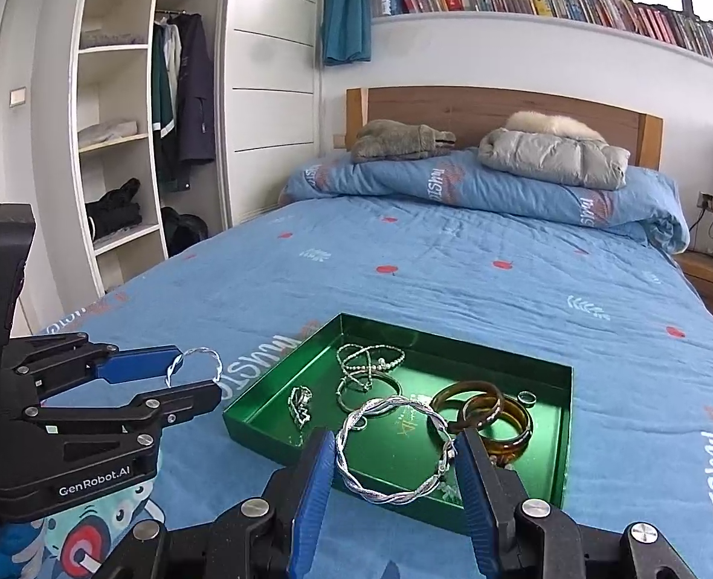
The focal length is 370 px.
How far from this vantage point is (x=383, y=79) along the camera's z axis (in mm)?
1749

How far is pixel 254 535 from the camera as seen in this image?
0.063 meters

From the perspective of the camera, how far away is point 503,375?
1.288ft

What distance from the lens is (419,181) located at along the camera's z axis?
131.6cm

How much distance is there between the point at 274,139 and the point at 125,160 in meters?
0.745

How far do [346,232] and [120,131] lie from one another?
3.283 ft

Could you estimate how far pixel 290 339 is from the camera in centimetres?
49.4

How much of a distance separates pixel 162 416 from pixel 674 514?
1.290 feet

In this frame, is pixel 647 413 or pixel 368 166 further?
pixel 368 166

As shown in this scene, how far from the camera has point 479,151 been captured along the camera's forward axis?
1.266m

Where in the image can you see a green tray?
(253, 420)

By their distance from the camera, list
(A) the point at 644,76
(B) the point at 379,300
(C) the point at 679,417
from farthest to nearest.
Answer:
(A) the point at 644,76, (B) the point at 379,300, (C) the point at 679,417

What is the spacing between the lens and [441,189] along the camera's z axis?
1.283m

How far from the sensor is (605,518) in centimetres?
20.9

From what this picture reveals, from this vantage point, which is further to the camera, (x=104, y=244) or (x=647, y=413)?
(x=104, y=244)

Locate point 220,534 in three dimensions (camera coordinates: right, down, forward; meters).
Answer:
(-0.030, 0.049, 0.061)

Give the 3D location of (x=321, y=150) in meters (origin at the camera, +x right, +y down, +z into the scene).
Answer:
(-0.214, -0.821, 2.076)

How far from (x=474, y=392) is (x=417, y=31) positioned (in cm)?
188.8
